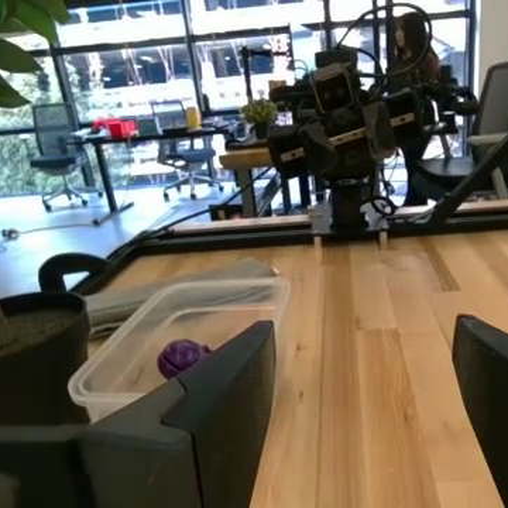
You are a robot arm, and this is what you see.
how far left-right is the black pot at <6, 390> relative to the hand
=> It comes to 22 cm left.
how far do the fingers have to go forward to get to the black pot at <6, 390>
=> That'd be 16 cm.
